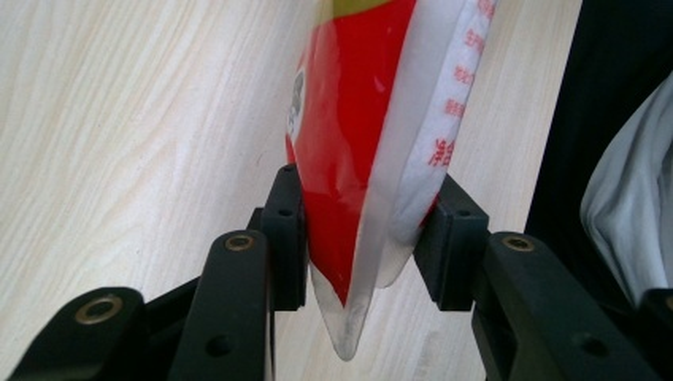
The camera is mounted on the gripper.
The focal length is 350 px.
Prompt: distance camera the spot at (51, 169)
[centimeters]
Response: The camera sees the spot at (51, 169) at a depth of 22.2 centimeters.

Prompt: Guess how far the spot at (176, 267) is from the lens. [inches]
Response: Along the camera's viewing axis, the spot at (176, 267) is 8.4 inches out.

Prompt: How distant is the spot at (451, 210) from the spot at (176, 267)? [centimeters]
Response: The estimated distance from the spot at (451, 210) to the spot at (176, 267) is 18.8 centimeters.

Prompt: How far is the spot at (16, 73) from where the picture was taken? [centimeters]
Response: From the lens, the spot at (16, 73) is about 23.3 centimeters away.

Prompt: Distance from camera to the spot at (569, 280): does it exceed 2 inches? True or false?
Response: true

